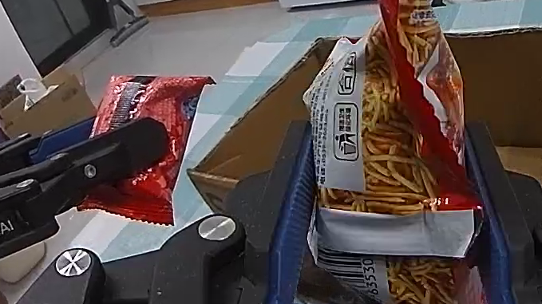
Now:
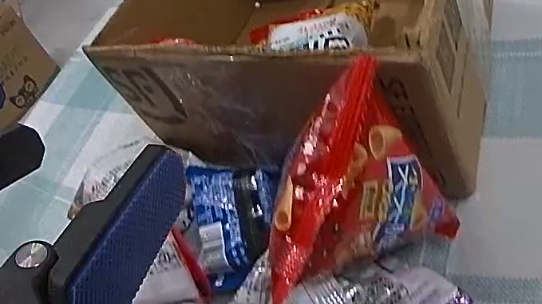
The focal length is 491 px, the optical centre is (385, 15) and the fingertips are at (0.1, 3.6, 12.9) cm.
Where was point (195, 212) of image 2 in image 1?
out of view
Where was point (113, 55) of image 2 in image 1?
[219, 184]
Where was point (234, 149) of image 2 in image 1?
[336, 290]
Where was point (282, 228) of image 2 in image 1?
out of view
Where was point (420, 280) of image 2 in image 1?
out of view
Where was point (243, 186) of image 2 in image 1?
out of view
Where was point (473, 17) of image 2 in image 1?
out of view
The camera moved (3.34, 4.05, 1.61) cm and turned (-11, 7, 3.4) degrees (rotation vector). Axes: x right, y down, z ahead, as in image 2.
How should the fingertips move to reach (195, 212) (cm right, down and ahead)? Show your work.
In image 1: out of view, so can't triangulate
Depth ~ 25.4 cm
Right of the camera ~ -11.0 cm
Down from the camera ~ 11.5 cm
Offset = (right, down, depth) - fingertips = (-11.0, 11.5, 25.4) - (0.1, 3.6, 12.9) = (-11.1, 7.9, 12.5) cm
Between the fingers? no
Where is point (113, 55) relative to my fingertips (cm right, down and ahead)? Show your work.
In image 1: (219, 184)
Lens distortion: too large to triangulate
Depth ~ 25.4 cm
Right of the camera ~ -15.9 cm
Down from the camera ~ 2.3 cm
Offset = (right, down, depth) - fingertips = (-15.9, 2.3, 25.4) - (0.1, 3.6, 12.9) = (-16.0, -1.3, 12.5) cm
Between the fingers? no
